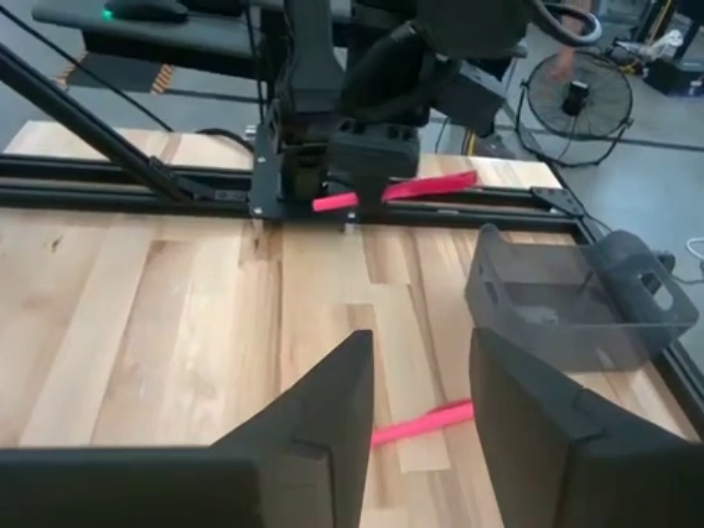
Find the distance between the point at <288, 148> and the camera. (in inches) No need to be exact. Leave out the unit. 20
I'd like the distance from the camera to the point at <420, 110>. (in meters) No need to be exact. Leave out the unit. 0.33
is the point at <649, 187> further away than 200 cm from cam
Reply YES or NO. YES
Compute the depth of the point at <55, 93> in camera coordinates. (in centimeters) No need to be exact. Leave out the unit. 45
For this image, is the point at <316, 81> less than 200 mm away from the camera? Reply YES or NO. NO
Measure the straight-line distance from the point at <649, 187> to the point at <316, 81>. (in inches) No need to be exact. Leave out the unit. 107
